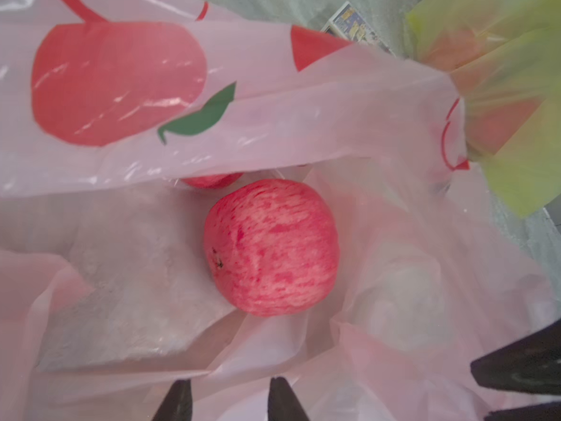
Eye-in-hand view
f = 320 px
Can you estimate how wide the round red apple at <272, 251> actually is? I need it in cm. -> It's about 7.6 centimeters across.
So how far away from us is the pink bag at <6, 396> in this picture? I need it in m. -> Somewhere near 0.140 meters.
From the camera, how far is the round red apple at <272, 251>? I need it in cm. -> I'd estimate 17.0 centimeters.
